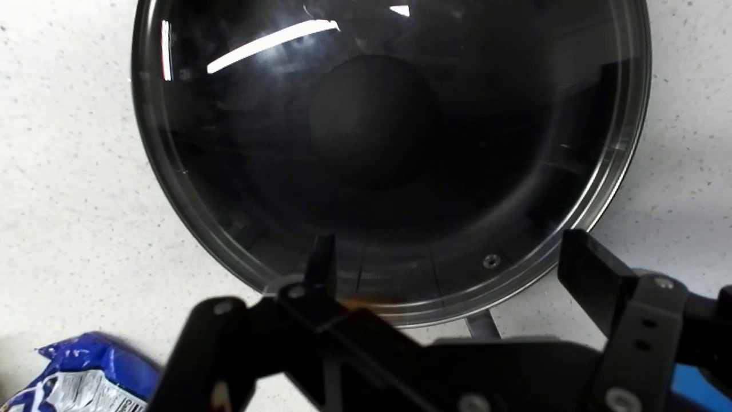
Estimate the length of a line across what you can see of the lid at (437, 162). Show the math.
Real size ~ 27.6 cm
Endpoints: (150, 162), (628, 162)
Apparent size = 628 - 150 = 478 px
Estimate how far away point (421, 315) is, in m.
0.28
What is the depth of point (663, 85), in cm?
27.7
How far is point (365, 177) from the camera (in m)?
0.29
